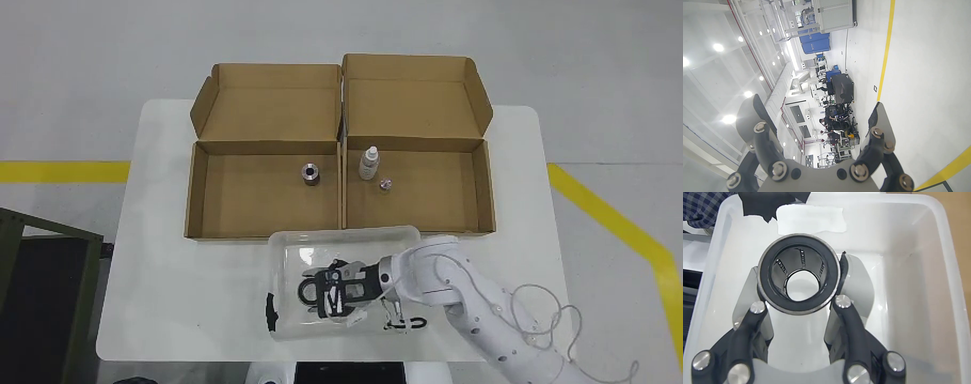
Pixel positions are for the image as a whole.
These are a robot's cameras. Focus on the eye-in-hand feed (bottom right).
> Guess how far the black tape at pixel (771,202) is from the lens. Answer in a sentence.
Measured from the camera, the black tape at pixel (771,202) is 14.5 cm away.
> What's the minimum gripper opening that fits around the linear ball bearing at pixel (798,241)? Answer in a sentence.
Side to side, the width of the linear ball bearing at pixel (798,241) is about 5.3 cm.
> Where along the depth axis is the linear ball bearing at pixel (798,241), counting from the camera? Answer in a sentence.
Measured from the camera, the linear ball bearing at pixel (798,241) is 11.1 cm away.
